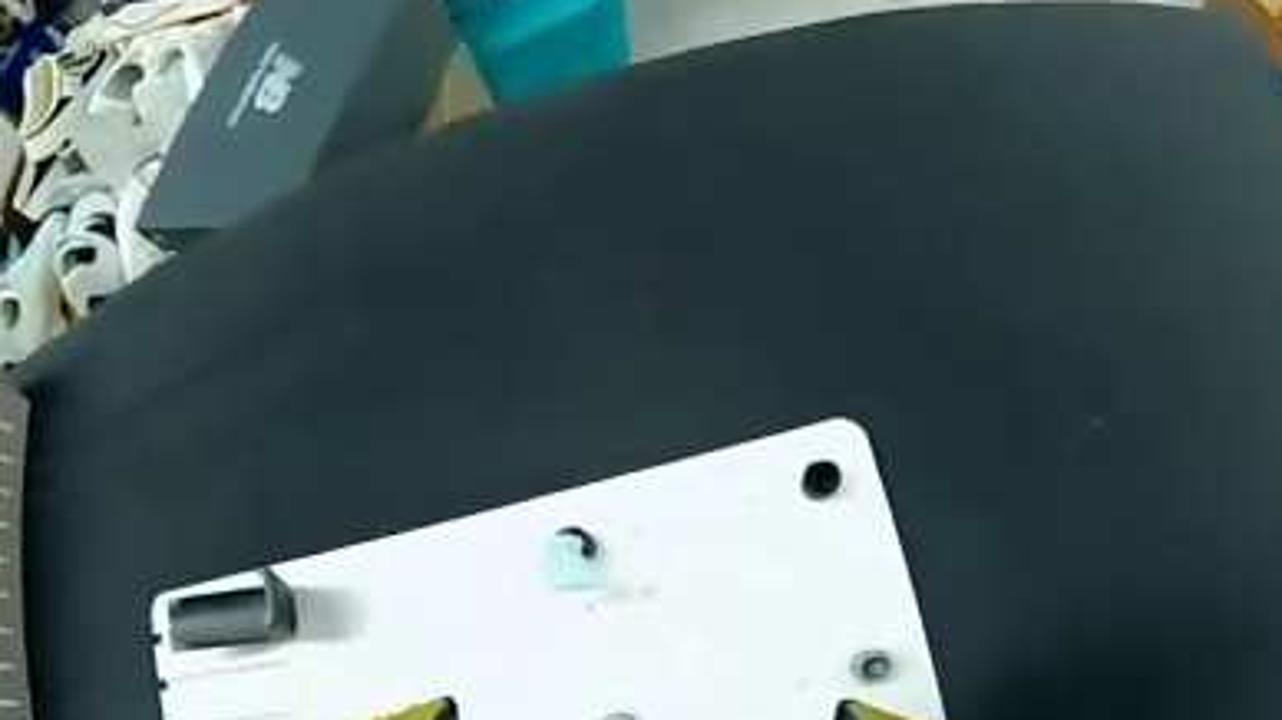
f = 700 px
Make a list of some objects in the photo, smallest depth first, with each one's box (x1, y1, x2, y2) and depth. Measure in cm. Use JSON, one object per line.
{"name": "white shoe", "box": [53, 192, 126, 317], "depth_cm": 54.6}
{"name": "white shoe", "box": [69, 50, 162, 188], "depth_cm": 58.3}

